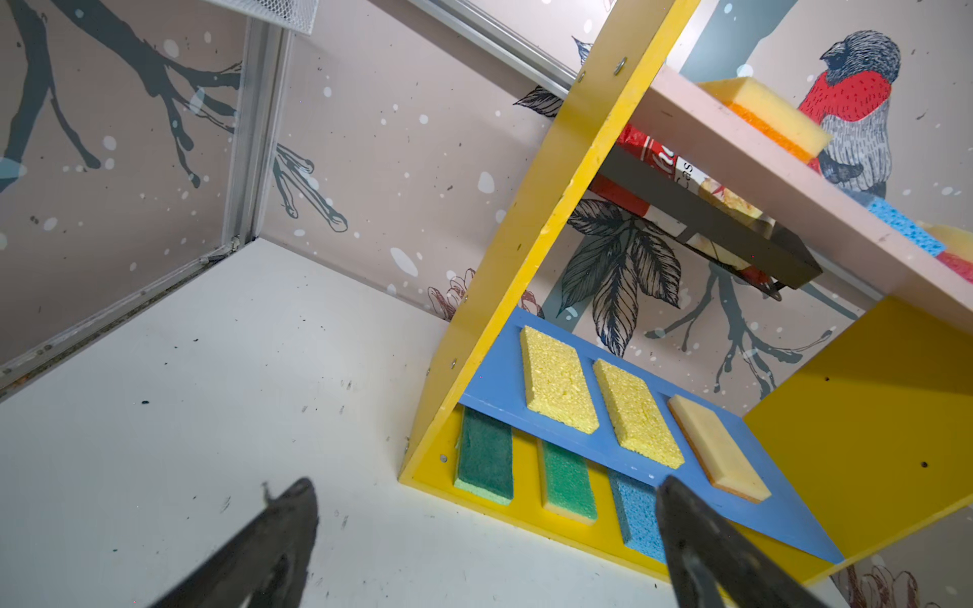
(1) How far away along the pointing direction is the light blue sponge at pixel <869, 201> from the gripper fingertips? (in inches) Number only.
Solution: 7.1
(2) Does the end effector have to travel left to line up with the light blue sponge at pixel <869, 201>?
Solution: no
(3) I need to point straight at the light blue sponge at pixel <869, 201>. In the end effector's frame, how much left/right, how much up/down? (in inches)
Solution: right: 10.8; up: 1.4
